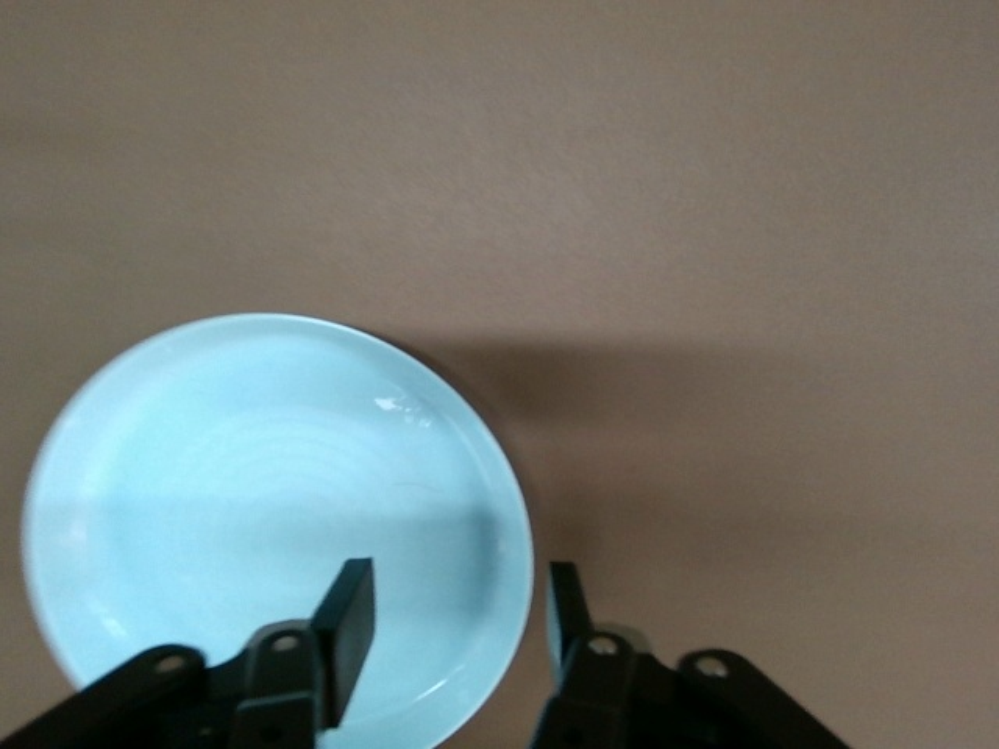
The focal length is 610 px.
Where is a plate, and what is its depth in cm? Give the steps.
Position in the image: (244, 453)
Edges: (37, 463), (531, 583)
Span in the image = √((531 − 37)² + (583 − 463)²) = 508 px
True span ≈ 19.0 cm
Distance = focal length × true span ÷ span in the image = 610 × 19.0 ÷ 508 = 22.8 cm
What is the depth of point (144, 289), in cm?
22.8
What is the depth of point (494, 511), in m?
0.232
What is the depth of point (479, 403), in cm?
23.2
